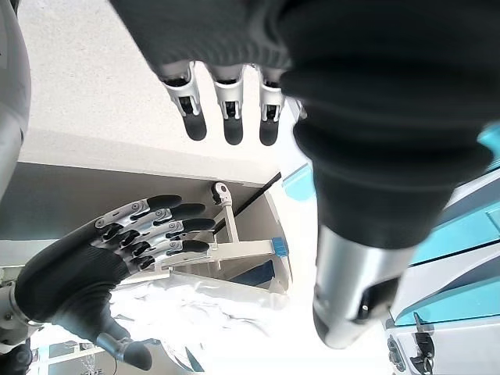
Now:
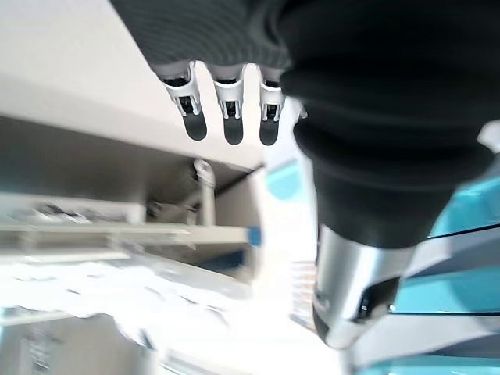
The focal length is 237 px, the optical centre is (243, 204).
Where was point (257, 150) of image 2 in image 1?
[269, 166]
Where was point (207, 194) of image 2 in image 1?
[227, 212]
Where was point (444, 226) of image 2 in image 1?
hidden
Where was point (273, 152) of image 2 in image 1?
[290, 164]
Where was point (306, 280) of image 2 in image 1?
hidden
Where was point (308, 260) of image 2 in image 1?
hidden
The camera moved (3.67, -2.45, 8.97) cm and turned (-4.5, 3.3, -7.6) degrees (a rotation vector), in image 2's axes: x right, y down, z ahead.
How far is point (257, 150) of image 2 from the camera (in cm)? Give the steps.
Same point in image 1: (269, 166)
Lens distortion: small
With the camera's turn undone = (269, 166) rotated by (4.5, -3.3, 7.6) degrees = (262, 150)
Disparity in x = 262 - 257 = 5 px, too small to triangulate
Depth by eye ≈ 135.0 cm
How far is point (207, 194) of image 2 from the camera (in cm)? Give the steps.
Same point in image 1: (227, 212)
Lens distortion: small
With the camera's turn undone = (227, 212) rotated by (4.5, -3.3, 7.6) degrees = (214, 190)
Disparity in x = 214 - 207 = 7 px, too small to triangulate
Depth by eye ≈ 135.3 cm
